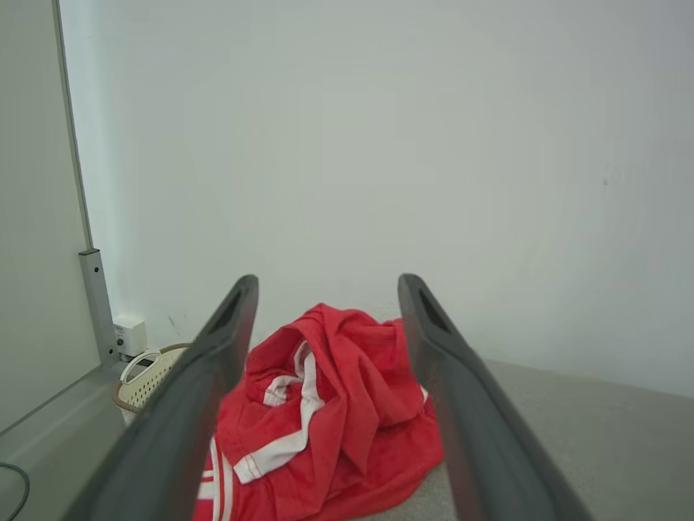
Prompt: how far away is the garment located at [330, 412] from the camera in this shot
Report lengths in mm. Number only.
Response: 236

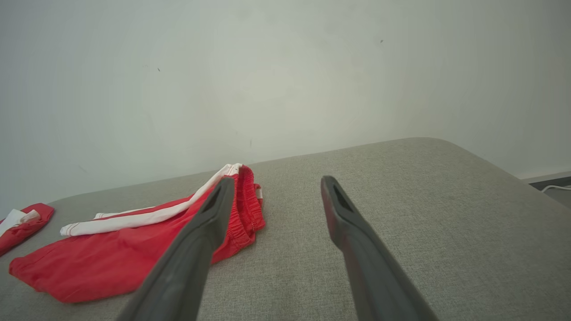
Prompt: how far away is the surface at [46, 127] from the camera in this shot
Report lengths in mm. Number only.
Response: 607

